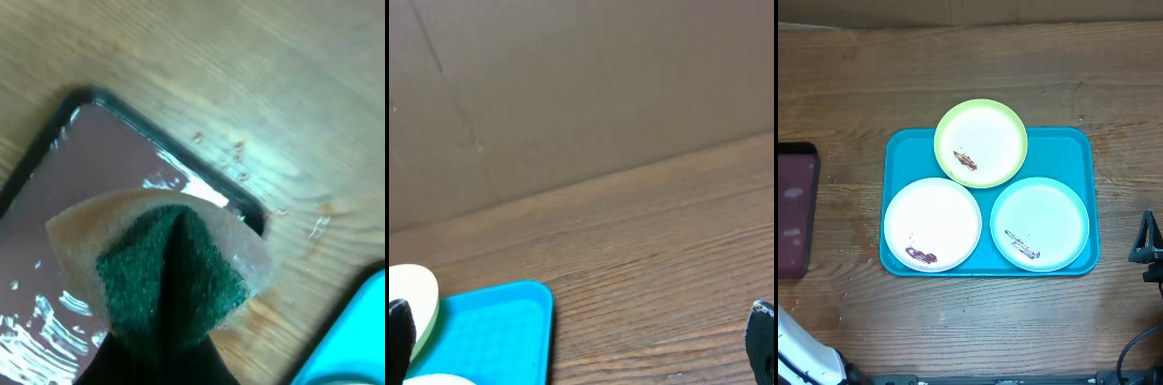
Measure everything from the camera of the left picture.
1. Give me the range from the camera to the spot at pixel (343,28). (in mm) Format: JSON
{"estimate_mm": 323}
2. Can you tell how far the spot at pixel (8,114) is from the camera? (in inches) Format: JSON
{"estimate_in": 10.4}
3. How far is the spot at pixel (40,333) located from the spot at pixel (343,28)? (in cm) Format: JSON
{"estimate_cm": 38.0}
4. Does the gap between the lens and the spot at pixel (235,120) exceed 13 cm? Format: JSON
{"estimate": true}
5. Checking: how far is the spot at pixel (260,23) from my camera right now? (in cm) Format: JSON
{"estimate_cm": 30.5}
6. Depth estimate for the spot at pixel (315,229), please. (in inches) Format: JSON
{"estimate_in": 13.5}
